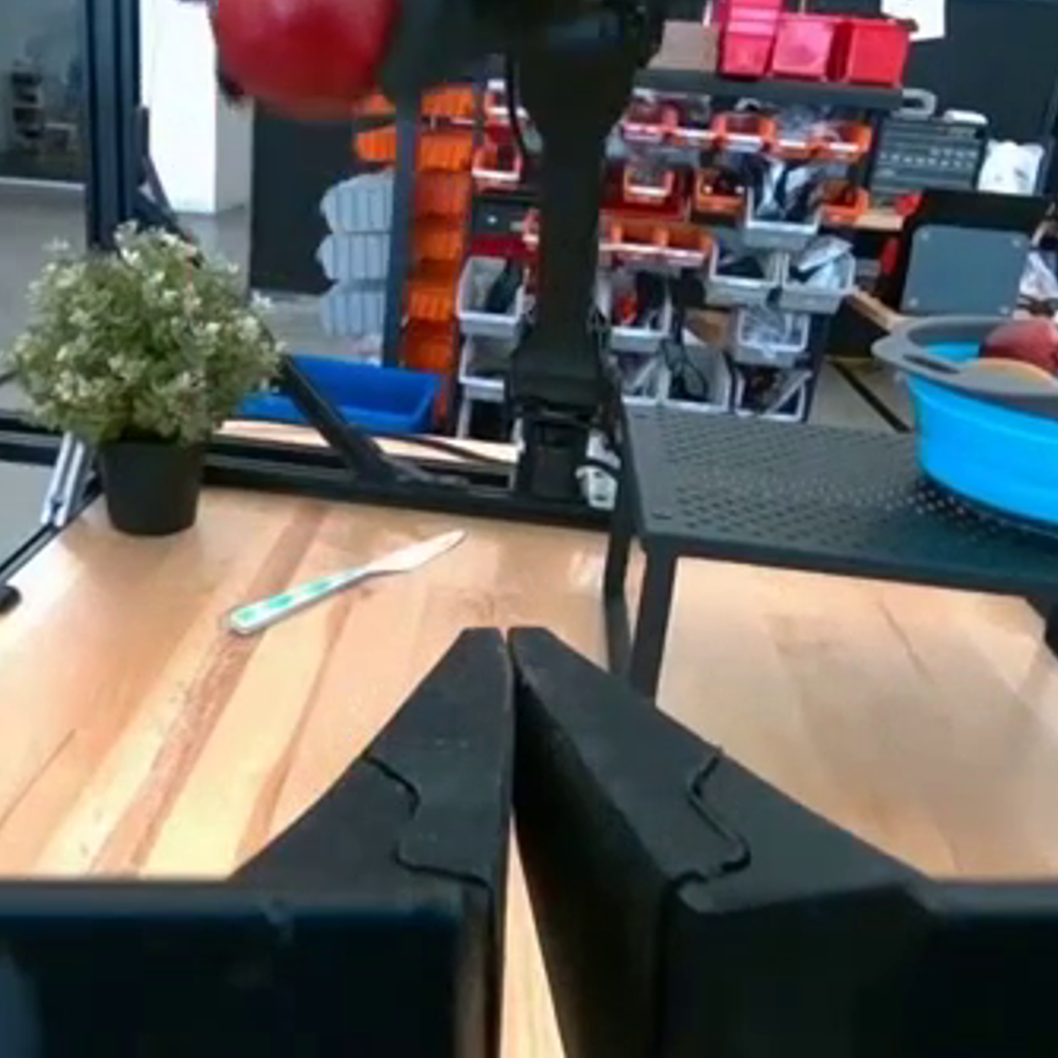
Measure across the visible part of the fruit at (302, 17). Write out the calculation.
Actual span ≈ 4.3 cm
Endpoints: (213, 17), (394, 17)
Apparent span = 394 - 213 = 181 px
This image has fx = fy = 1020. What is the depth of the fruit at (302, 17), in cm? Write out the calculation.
Distance = focal length × actual span / apparent span = 1020 × 4.3 / 181 = 24.2 cm
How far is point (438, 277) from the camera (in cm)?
283.4
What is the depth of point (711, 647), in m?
0.668
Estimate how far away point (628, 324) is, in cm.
248.2
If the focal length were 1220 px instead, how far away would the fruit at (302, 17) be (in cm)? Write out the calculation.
Distance = focal length × actual span / apparent span = 1220 × 4.3 / 181 = 29.0 cm
